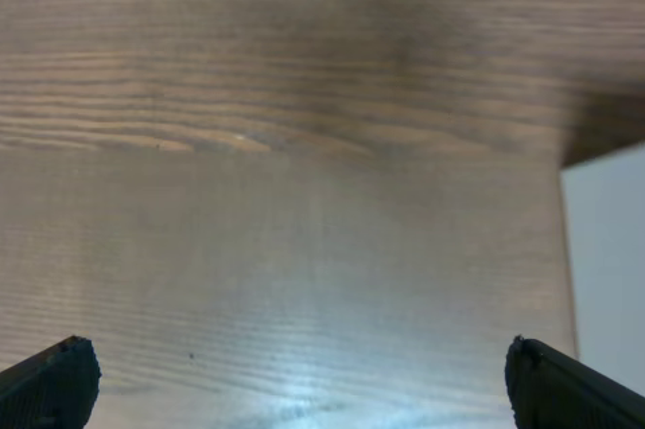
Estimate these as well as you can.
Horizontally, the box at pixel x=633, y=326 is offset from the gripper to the right.
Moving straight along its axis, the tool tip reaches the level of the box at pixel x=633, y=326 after 109 millimetres.
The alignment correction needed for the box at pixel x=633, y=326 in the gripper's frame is 179 millimetres right and 86 millimetres down.
